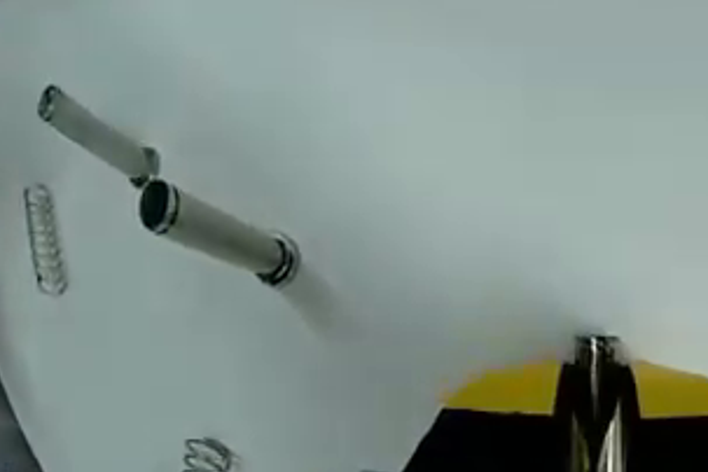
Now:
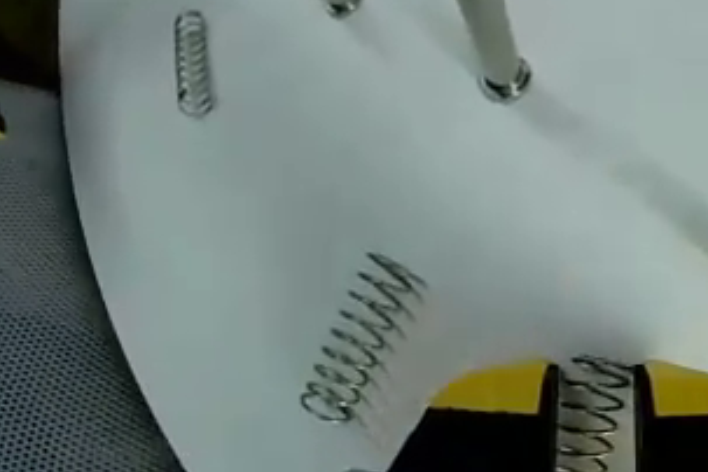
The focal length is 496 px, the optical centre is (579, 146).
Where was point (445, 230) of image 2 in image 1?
[247, 418]
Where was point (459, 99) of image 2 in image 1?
[237, 286]
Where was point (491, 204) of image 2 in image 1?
[278, 395]
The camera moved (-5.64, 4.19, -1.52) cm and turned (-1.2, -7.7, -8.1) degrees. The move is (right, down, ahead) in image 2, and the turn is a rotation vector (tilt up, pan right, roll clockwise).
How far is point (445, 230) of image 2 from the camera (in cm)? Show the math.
Match in image 1: (247, 418)
Lens distortion: too large to triangulate
Estimated depth ≈ 13.7 cm
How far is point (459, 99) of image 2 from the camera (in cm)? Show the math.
Match in image 1: (237, 286)
Lens distortion: too large to triangulate
Estimated depth ≈ 15.3 cm
